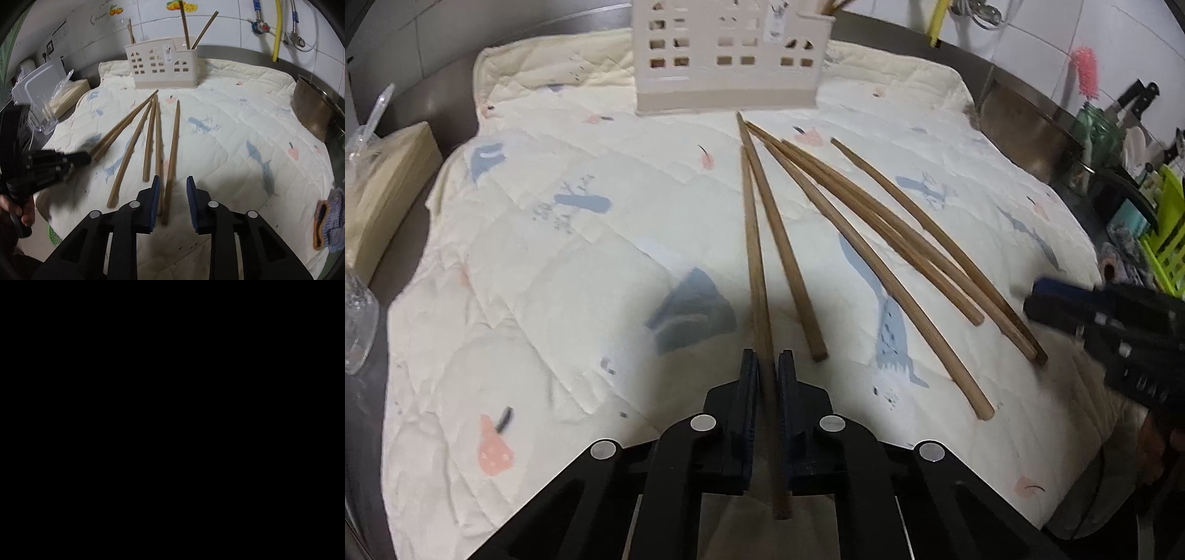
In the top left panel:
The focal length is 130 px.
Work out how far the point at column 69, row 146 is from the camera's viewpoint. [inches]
8.9
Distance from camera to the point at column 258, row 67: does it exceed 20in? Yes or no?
No
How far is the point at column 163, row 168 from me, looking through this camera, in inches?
6.6
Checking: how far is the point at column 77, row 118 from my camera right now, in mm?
307
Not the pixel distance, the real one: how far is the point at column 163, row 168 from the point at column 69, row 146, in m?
0.221
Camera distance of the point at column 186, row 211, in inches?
5.0
